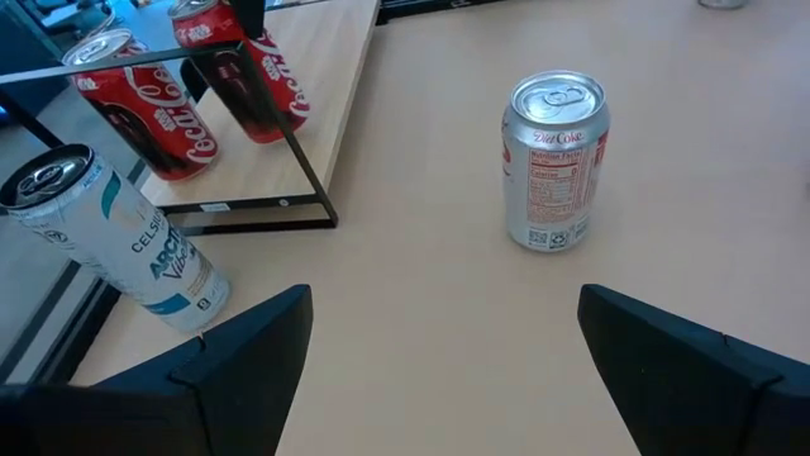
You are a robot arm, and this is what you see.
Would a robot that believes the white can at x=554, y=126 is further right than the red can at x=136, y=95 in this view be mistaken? no
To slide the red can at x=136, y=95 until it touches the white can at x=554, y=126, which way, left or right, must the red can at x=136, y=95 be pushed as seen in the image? right
